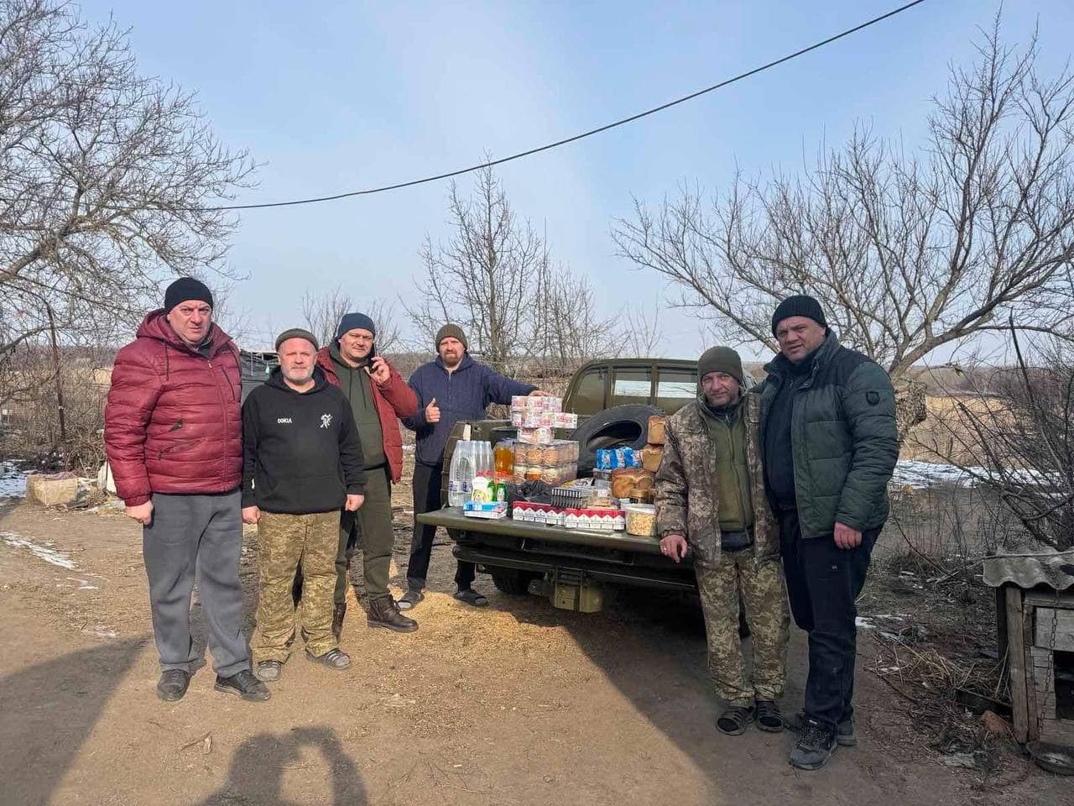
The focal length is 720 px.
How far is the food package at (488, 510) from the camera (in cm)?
408.2
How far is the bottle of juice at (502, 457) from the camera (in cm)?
444.9
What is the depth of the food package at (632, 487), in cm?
409.0
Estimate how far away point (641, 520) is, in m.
3.771
